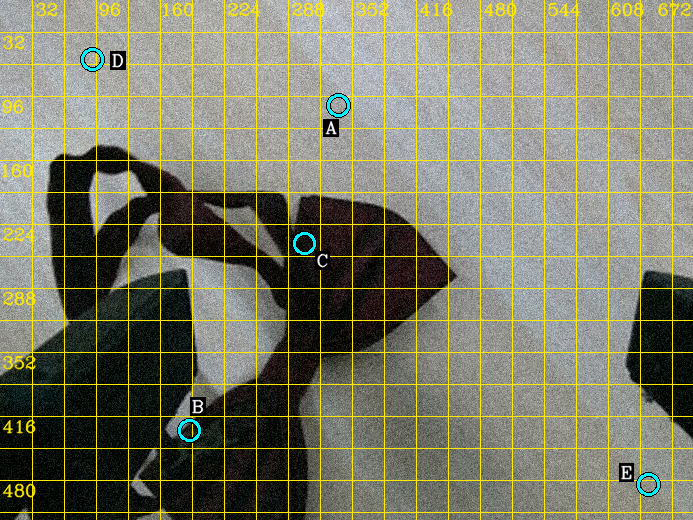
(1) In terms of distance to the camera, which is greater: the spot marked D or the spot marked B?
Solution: the spot marked D
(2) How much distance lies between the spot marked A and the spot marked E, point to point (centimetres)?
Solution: 18.2 cm
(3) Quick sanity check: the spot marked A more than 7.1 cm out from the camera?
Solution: yep
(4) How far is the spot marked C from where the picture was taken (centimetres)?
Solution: 16.0 cm
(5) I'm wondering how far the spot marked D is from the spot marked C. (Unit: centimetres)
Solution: 10.6 cm
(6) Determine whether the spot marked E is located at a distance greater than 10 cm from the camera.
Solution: yep
